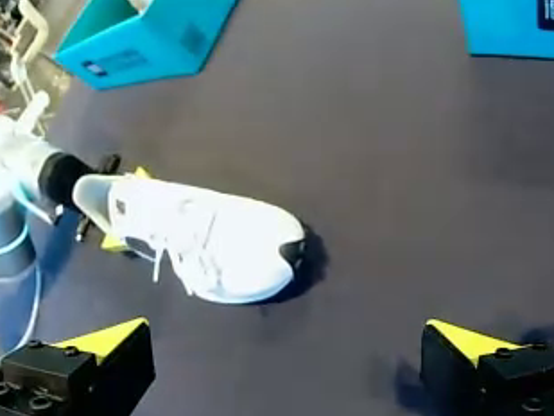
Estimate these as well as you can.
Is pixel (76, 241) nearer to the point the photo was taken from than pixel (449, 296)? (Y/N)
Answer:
N
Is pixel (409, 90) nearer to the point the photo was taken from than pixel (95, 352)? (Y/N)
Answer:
N
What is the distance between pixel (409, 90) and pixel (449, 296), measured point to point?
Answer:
My estimate is 0.215m.
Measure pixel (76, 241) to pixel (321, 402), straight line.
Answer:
Just about 0.501m.
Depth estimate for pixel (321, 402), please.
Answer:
Pixel (321, 402) sits about 0.303m away.
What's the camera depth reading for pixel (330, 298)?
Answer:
Around 0.336m.
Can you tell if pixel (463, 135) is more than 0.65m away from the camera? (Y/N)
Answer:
N
